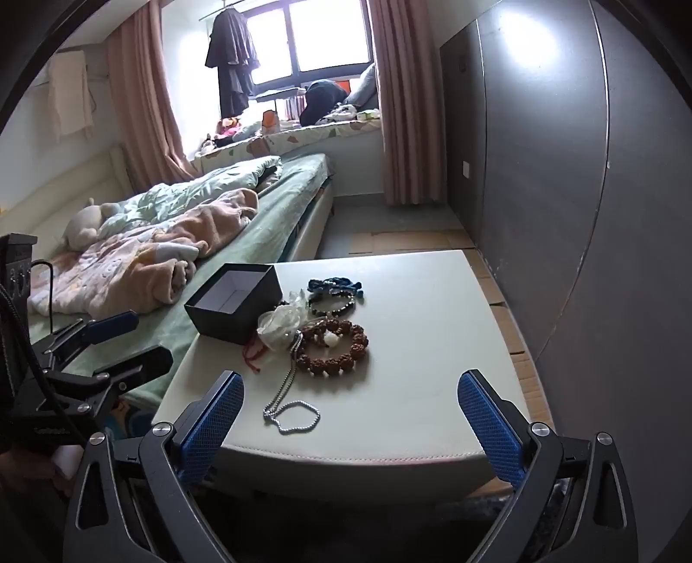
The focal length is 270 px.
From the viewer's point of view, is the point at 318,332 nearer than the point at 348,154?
Yes

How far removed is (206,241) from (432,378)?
59.6cm

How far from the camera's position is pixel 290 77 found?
77.87 inches

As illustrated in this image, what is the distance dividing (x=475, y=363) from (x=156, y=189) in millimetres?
1650

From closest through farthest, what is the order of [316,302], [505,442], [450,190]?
[505,442]
[316,302]
[450,190]

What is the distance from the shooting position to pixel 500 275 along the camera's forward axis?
3.276 feet

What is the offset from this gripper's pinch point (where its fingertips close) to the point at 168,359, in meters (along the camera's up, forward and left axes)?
(0.000, 0.000, 0.110)

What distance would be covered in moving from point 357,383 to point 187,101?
2.605m

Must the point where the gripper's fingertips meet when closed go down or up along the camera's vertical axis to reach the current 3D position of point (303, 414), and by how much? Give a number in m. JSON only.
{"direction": "down", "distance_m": 0.085}

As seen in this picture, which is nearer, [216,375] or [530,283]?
[216,375]

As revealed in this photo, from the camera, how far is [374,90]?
1508 mm

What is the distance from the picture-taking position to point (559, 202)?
522mm

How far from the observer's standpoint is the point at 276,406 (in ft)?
0.875

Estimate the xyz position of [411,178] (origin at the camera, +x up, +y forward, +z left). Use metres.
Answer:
(0.782, 1.595, -0.403)

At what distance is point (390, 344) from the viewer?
31.8 centimetres

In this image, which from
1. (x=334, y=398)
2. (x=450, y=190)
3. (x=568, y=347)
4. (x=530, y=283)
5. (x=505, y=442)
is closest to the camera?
(x=505, y=442)

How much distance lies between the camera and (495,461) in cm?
6.8

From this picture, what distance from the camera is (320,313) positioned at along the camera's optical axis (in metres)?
0.374

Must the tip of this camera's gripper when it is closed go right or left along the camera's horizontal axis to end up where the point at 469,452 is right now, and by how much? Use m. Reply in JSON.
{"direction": "right", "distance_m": 0.107}

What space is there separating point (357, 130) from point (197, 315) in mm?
1688

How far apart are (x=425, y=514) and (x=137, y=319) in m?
0.638

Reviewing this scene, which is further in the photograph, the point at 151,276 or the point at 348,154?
the point at 348,154

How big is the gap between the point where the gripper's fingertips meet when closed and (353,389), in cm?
15.8

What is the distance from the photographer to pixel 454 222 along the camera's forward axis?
60.16 inches

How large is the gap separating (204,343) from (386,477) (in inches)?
12.16

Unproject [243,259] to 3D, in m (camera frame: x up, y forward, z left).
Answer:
(0.087, 0.563, 0.240)

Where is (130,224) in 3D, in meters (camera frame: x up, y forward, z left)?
(0.354, 0.924, 1.056)
